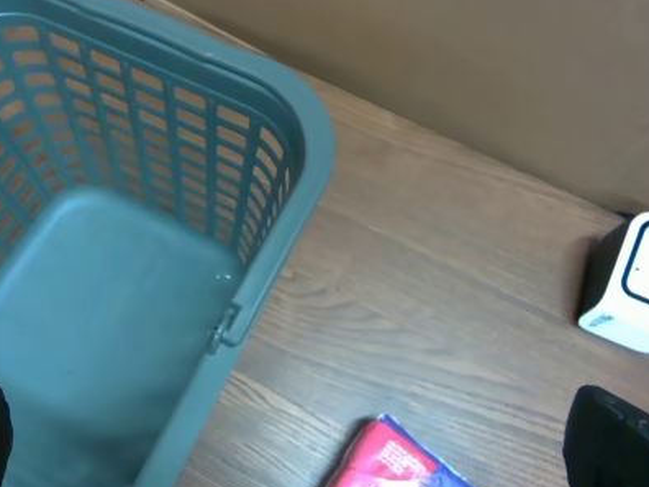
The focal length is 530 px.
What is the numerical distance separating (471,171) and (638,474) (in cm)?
62.5

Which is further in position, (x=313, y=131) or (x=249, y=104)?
(x=249, y=104)

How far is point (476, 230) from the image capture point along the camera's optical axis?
64.1 cm

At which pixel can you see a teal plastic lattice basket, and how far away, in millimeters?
(64, 243), 544 millimeters

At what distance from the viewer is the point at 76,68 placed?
0.399 meters

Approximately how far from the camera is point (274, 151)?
0.364m

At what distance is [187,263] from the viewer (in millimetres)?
556

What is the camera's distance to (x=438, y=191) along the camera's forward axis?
65.5 cm

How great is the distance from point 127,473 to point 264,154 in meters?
0.314

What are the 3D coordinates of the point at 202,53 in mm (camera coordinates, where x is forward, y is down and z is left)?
(332, -122, 79)

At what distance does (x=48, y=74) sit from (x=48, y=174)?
0.449 ft

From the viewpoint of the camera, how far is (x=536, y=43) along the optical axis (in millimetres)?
539

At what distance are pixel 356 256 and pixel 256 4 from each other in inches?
13.45

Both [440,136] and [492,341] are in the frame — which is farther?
[440,136]

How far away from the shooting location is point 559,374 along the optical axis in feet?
1.922

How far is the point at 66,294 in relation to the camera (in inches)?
20.65

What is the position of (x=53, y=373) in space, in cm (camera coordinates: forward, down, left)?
(49.4, 12.5, 26.2)

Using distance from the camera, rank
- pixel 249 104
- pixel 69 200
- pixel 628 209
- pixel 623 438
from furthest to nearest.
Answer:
pixel 628 209
pixel 69 200
pixel 249 104
pixel 623 438
